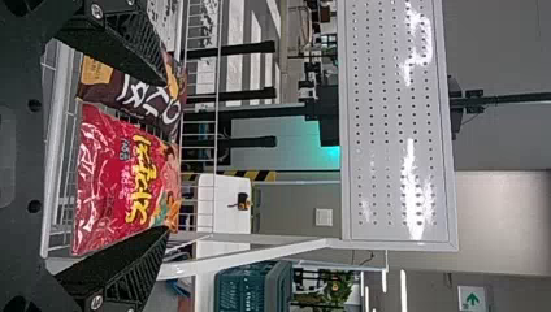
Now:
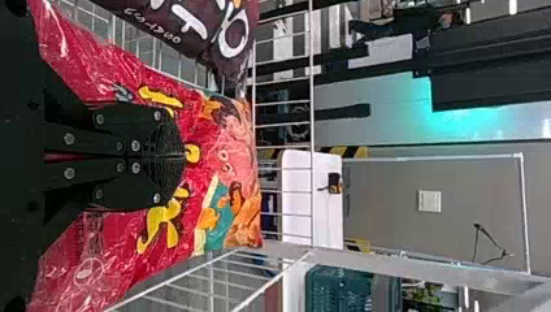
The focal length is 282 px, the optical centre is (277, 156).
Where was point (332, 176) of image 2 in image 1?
[240, 195]
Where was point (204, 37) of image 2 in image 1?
[155, 115]
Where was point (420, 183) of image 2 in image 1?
[316, 203]
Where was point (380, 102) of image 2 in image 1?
[283, 136]
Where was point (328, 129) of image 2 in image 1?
[244, 155]
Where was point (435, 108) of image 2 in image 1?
[323, 144]
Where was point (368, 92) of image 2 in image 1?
[274, 128]
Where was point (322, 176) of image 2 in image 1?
[233, 195]
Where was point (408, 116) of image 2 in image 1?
[308, 147]
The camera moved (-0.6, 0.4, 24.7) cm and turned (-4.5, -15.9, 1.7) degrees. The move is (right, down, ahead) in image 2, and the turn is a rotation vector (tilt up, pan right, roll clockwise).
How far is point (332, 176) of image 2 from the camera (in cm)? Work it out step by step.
Match in image 1: (240, 195)
Lens distortion: small
With the camera's turn undone = (240, 195) rotated by (4.5, 15.9, -1.7) degrees = (320, 172)
Parallax in x = 320 - 332 = -12 px
Pixels from centre = 320 - 277 = 43 px
Depth = (focal length * move right - pixels from centre * move ahead) / parallax = (282 * (-0.6) - 43 * 24.7) / (-12) = (-169.2 - 1062.1) / (-12) = -1231.3 / (-12) = 102.6 cm
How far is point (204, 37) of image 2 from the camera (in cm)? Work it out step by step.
Match in image 1: (155, 115)
Lens distortion: small
With the camera's turn undone = (155, 115) rotated by (4.5, 15.9, -1.7) degrees = (238, 98)
Parallax in y = 98 - 37 = 61 px
Pixels from centre = 98 - 156 = -58 px
Depth = (focal length * move down - pixels from centre * move ahead) / parallax = (282 * 0.4 - (-58) * 24.7) / 61 = (112.8 - (-1432.6)) / 61 = 1545.4 / 61 = 25.3 cm
